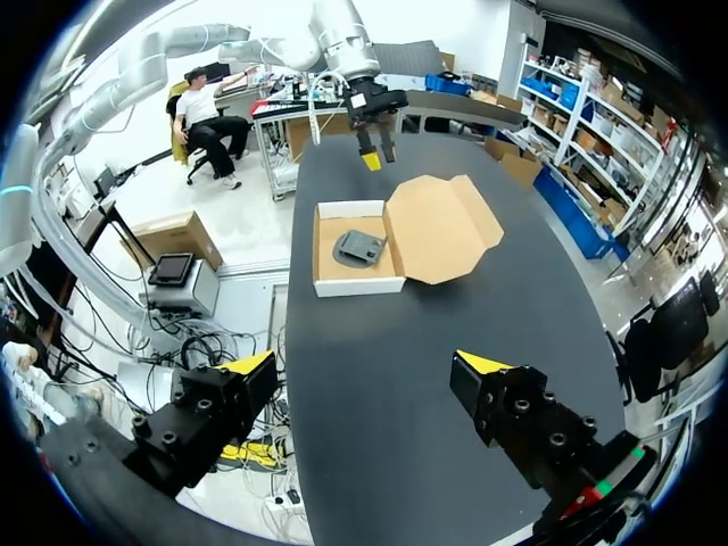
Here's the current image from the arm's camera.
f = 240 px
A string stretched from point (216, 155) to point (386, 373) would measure 2344 mm.
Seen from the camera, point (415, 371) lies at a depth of 326 mm.
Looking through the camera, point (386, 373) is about 324 mm away.
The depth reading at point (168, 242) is 1007 mm.
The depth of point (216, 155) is 1709 mm.
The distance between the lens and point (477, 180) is 648 mm.
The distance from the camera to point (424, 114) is 1723 mm.
